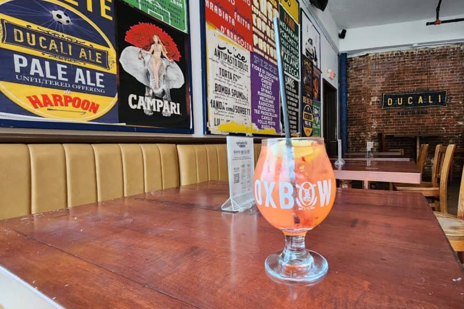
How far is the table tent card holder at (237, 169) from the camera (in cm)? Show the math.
Edges: (243, 136), (237, 212)
Actual size ≈ 23.0 cm
Size in pixels = √((243 − 237)² + (212 − 136)²) = 76 px
Focal length ≈ 280 px
Distance = focal length × actual size ÷ size in pixels = 280 × 23.0 ÷ 76 = 84.7 cm
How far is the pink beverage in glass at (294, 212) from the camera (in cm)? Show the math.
Edges: (294, 138), (294, 281)
Actual size ≈ 21.4 cm
Size in pixels = 281 − 138 = 143 px
Distance = focal length × actual size ÷ size in pixels = 280 × 21.4 ÷ 143 = 41.9 cm
